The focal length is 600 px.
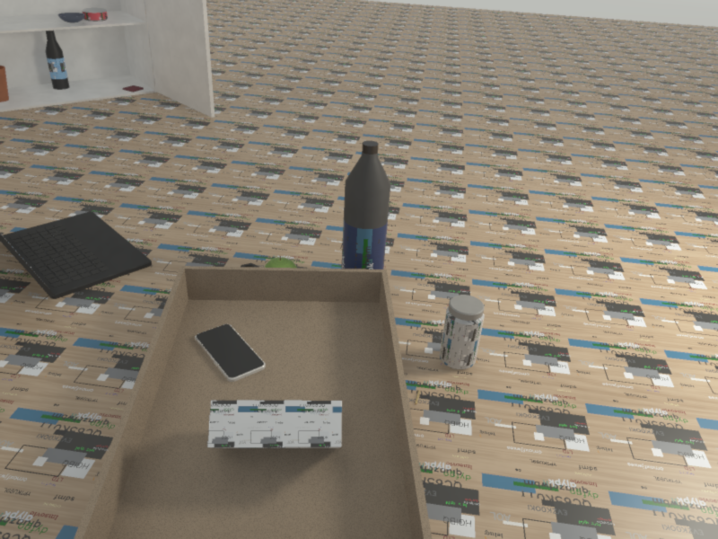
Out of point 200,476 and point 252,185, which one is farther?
point 252,185

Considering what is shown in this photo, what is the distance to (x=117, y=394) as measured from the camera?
0.963m

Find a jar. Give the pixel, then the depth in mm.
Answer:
(461,331), 1009 mm

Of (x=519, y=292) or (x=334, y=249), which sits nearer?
(x=519, y=292)

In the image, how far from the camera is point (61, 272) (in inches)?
48.55

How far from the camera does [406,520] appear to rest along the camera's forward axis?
2.594ft

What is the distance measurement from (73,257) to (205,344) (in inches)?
17.10

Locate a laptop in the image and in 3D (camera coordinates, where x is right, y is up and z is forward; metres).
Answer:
(74, 253), at (-0.614, 0.034, 1.299)

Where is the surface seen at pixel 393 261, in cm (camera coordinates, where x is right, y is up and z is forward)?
(7.8, 1.7, 136.5)

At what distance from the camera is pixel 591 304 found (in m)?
1.256

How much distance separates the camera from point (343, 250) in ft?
3.994

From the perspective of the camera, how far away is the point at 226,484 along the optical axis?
82.4 centimetres

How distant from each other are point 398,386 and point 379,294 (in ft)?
1.026

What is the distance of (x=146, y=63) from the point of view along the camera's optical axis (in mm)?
2385

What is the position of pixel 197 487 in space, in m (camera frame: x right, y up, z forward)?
(-0.219, -0.296, 0.818)

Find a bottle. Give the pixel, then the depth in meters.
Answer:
(365, 212), 1.140 meters

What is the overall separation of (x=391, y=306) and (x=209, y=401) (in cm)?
35.1

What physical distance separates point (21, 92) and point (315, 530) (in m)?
2.184

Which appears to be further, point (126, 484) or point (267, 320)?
point (267, 320)

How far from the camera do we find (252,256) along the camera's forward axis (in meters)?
1.353

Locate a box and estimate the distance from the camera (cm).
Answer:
[275,424], 80.1 cm
